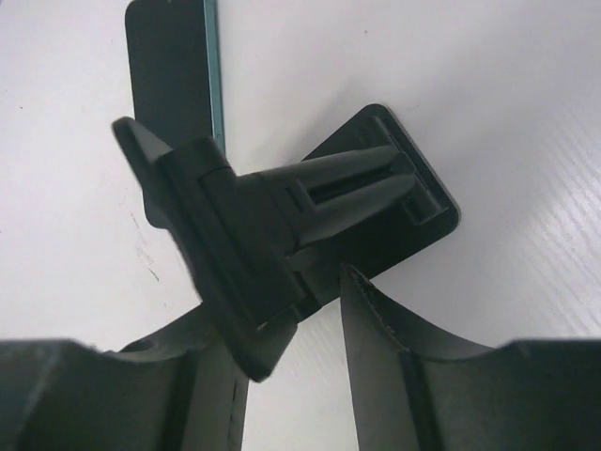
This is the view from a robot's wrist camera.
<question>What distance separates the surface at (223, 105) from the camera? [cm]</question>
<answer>Around 22.0 centimetres.</answer>
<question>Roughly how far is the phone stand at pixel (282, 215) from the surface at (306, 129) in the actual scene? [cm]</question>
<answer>I'd say 11.2 centimetres.</answer>
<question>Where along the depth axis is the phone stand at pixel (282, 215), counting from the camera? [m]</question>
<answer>I'd estimate 0.095 metres.</answer>
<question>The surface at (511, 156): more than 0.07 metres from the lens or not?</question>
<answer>yes</answer>
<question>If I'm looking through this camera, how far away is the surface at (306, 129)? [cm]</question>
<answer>About 19.5 centimetres.</answer>
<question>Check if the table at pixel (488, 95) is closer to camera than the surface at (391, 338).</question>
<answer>no</answer>
